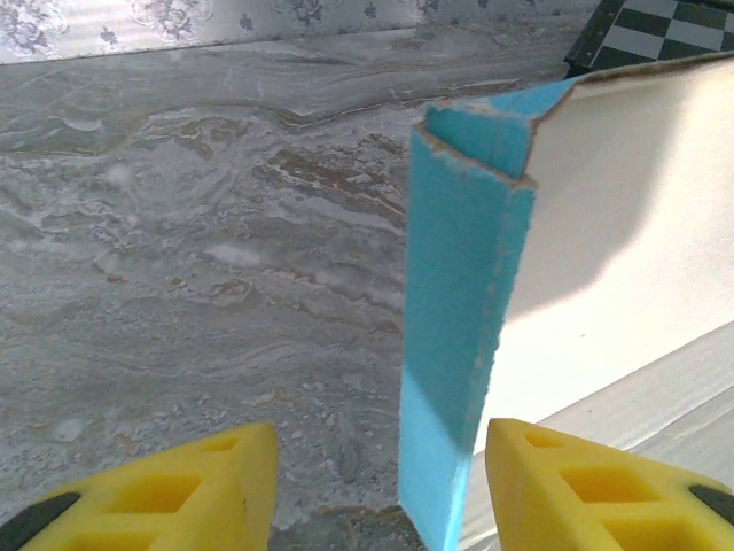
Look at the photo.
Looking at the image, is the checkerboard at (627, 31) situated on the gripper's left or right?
right
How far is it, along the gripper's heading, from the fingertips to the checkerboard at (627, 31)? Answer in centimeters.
33.8 centimeters
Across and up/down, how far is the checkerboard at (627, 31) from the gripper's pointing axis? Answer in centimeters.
19.8 centimeters to the right, then 9.5 centimeters up
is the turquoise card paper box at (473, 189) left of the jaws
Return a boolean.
false
